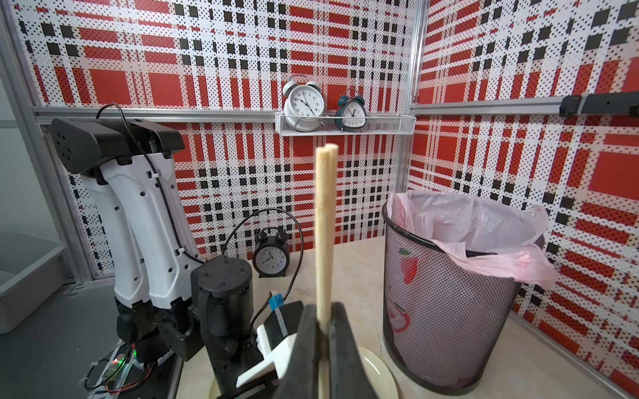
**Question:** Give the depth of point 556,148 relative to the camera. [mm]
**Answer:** 463 mm

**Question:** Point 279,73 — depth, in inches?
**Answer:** 25.8 in

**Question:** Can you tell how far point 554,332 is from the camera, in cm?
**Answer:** 50.5 cm

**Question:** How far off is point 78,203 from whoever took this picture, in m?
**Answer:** 0.580 m

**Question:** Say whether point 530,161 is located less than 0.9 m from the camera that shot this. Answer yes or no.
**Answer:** Yes

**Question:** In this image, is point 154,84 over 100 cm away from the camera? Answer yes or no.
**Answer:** No

